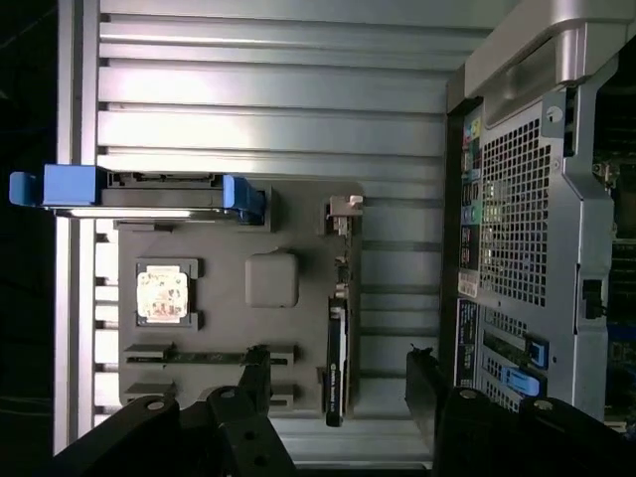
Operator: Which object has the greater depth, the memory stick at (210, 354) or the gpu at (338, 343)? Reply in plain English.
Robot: Measured from the camera, the farther of the memory stick at (210, 354) and the gpu at (338, 343) is the memory stick.
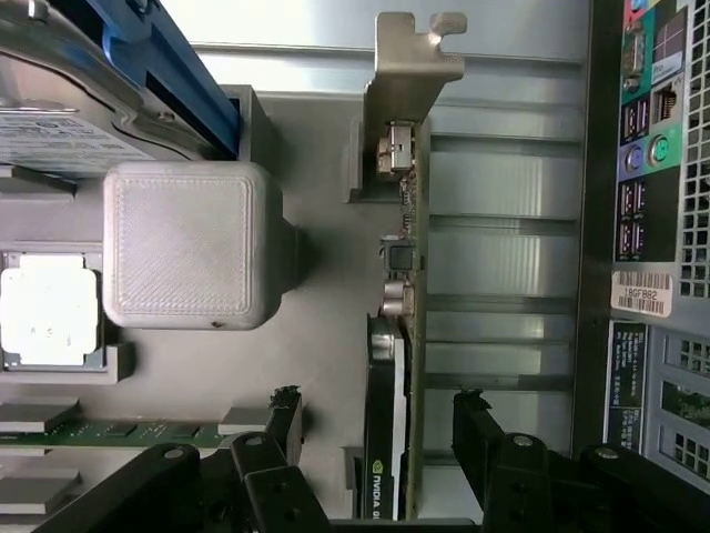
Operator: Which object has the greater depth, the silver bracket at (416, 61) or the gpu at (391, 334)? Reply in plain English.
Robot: Measured from the camera, the farther of the silver bracket at (416, 61) and the gpu at (391, 334) is the gpu.
